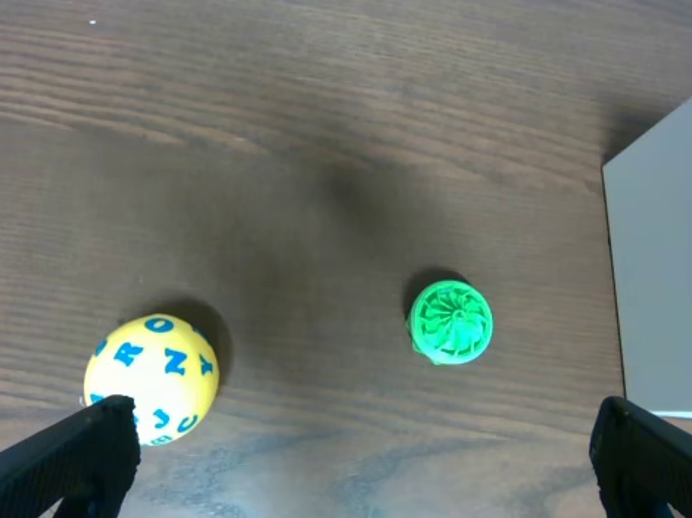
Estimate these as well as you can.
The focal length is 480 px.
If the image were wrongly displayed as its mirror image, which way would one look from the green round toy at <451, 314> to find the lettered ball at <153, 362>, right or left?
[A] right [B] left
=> [A] right
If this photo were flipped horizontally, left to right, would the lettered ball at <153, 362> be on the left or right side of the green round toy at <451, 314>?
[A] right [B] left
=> [A] right
